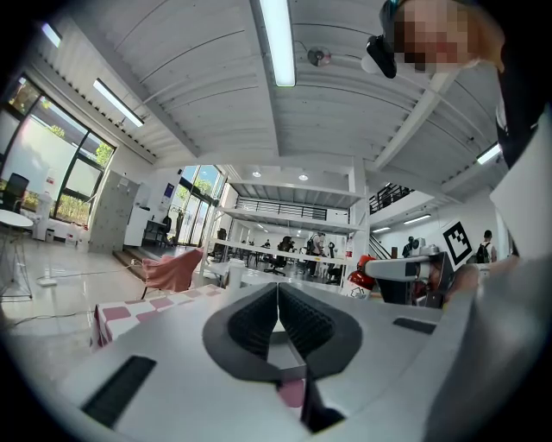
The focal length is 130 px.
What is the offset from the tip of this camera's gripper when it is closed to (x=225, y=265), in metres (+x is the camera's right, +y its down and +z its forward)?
(-0.788, 0.639, 1.753)

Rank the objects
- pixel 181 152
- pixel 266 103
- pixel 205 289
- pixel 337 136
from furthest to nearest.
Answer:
pixel 181 152 → pixel 337 136 → pixel 266 103 → pixel 205 289

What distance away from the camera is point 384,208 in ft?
13.927

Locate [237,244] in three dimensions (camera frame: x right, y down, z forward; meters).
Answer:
(-0.476, 0.300, 1.546)

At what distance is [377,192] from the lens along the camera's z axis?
5.064 meters

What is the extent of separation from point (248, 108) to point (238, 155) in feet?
3.466

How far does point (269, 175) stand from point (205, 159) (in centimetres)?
523.4

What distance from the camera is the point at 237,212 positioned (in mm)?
1659

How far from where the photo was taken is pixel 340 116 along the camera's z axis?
143.1 cm

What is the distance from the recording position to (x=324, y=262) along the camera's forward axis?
1373 millimetres

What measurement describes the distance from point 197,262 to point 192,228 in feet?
15.887

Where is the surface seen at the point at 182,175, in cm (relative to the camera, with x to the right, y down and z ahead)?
(-368.9, -175.6, 432.0)

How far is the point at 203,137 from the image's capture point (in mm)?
2210

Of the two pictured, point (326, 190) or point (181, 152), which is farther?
point (181, 152)

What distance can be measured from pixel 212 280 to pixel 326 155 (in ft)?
9.521

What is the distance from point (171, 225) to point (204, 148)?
10.414ft

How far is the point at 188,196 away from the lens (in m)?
4.837

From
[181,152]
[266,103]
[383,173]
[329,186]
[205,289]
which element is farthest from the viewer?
[329,186]

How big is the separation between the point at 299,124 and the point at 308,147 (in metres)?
0.514

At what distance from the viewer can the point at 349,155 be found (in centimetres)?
212.9

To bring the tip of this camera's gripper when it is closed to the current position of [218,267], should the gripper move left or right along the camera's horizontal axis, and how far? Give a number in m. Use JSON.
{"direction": "left", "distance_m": 0.808}

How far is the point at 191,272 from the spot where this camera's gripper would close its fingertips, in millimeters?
1767

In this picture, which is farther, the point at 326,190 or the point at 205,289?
the point at 326,190

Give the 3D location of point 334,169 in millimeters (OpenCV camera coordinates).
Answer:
(1090, -959, 2253)

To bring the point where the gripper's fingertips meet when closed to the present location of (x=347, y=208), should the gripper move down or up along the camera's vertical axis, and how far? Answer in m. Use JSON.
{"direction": "up", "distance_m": 0.253}

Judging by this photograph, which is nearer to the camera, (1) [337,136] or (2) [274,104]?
(2) [274,104]

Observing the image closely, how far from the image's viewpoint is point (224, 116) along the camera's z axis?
169.2 cm
